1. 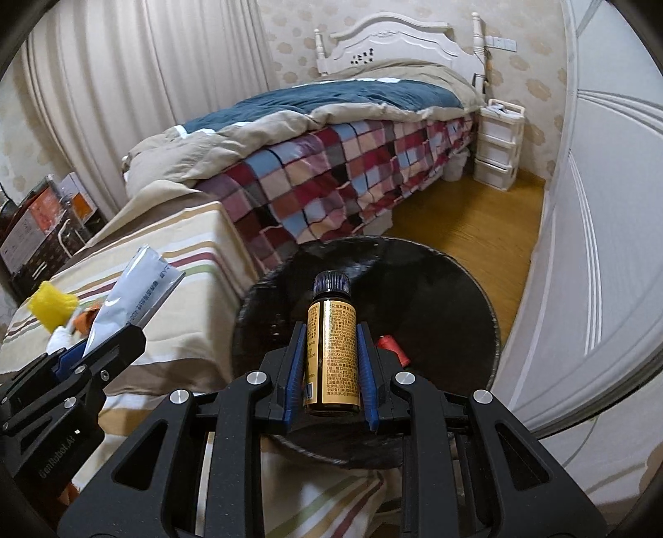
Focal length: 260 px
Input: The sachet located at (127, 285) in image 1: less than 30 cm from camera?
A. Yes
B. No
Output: A. Yes
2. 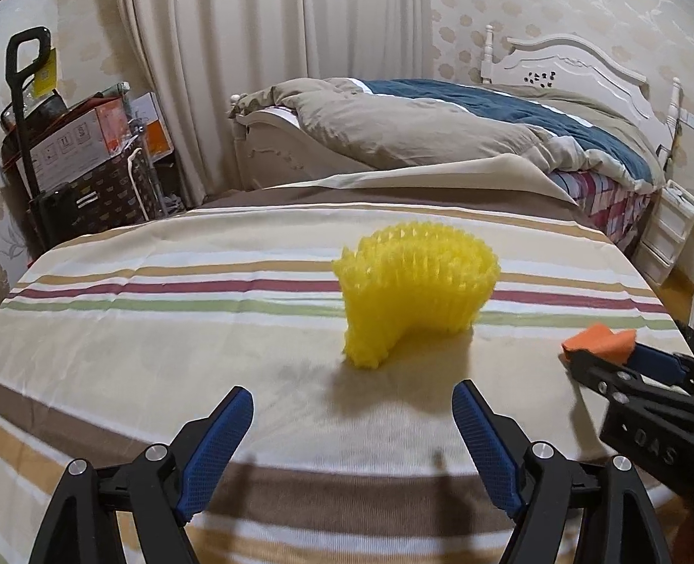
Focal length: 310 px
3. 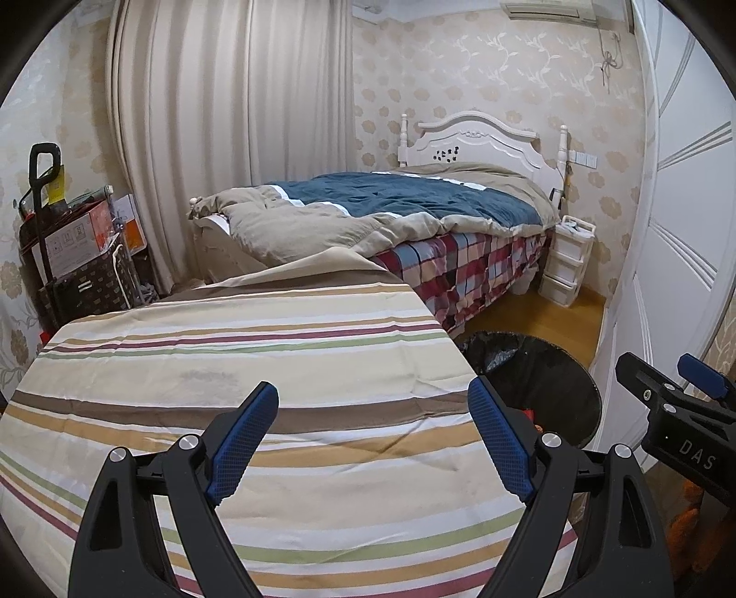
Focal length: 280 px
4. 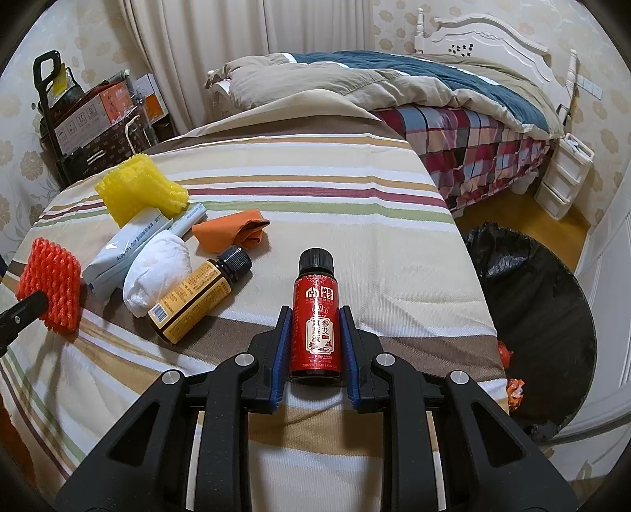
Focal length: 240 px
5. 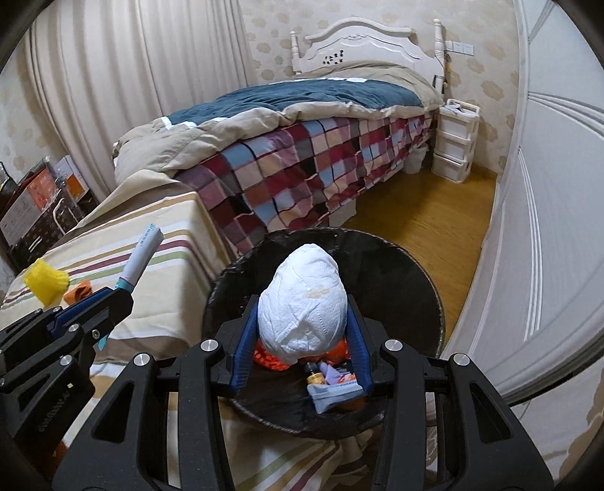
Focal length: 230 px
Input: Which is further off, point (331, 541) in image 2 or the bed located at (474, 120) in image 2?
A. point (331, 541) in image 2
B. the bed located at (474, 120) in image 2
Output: B. the bed located at (474, 120) in image 2
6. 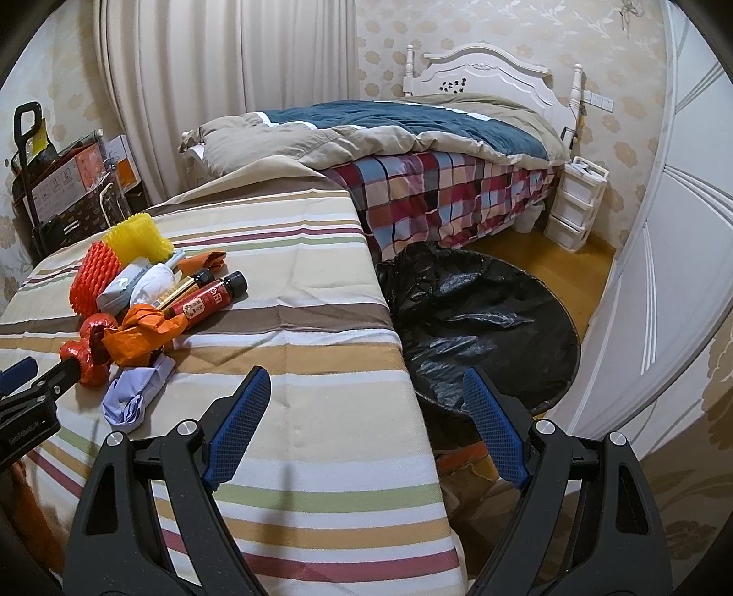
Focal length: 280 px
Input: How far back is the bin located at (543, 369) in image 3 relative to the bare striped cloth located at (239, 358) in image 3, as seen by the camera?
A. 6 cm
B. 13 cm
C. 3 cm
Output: B. 13 cm
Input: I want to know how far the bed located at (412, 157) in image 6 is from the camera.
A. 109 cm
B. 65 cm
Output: B. 65 cm
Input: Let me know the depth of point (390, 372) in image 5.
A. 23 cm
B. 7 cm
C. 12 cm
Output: B. 7 cm
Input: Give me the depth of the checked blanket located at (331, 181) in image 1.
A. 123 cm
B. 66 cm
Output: B. 66 cm
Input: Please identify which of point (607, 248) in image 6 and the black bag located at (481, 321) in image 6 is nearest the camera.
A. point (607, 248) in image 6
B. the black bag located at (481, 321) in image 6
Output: B. the black bag located at (481, 321) in image 6
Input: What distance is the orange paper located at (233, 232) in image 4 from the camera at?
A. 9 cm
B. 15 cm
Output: B. 15 cm
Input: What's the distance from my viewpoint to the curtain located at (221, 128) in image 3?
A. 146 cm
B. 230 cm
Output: A. 146 cm
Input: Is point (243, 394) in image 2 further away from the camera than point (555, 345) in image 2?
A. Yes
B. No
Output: B. No
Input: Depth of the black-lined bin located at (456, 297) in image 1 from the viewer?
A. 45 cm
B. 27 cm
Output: B. 27 cm
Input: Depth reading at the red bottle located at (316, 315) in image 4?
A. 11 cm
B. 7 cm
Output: A. 11 cm
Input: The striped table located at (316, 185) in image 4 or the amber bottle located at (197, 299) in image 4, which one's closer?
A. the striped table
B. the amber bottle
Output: B. the amber bottle
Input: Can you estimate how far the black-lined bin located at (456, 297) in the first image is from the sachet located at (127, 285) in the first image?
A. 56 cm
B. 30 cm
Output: B. 30 cm
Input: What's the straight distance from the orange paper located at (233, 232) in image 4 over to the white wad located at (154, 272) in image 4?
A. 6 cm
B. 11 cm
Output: A. 6 cm
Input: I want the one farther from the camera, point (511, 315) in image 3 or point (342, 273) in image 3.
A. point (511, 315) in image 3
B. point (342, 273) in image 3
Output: A. point (511, 315) in image 3
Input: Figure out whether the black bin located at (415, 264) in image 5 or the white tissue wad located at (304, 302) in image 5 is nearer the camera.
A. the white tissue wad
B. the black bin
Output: A. the white tissue wad
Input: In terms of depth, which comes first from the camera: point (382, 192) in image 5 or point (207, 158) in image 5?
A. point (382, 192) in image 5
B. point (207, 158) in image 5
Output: B. point (207, 158) in image 5
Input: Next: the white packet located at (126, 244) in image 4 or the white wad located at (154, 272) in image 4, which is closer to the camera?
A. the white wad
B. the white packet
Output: A. the white wad
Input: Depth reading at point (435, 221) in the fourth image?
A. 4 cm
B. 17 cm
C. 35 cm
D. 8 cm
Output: B. 17 cm
